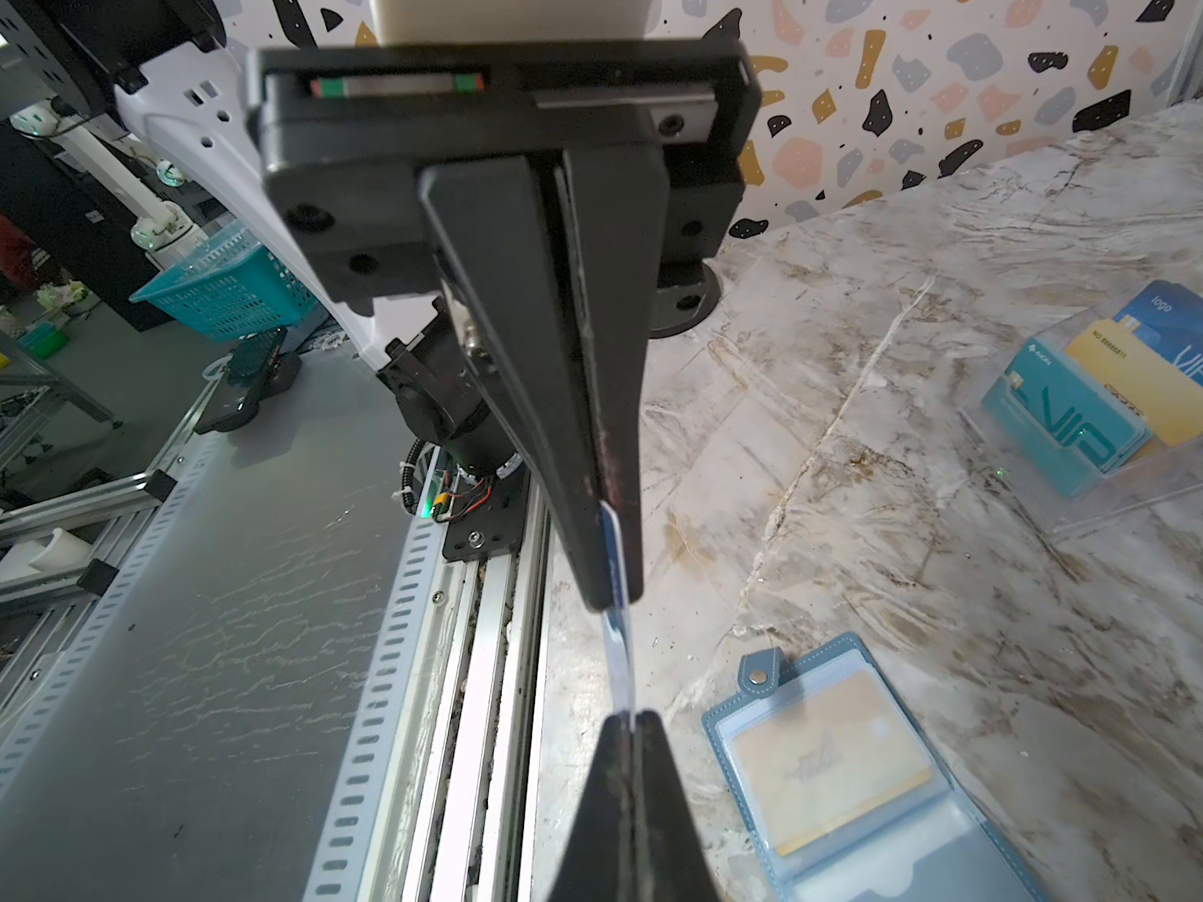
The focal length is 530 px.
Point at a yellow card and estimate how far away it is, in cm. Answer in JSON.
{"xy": [1153, 387], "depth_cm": 29.9}
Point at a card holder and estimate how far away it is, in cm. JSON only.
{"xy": [870, 831], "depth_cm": 25.5}
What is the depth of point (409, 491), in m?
0.513
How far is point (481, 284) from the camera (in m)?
0.093
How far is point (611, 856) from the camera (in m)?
0.064
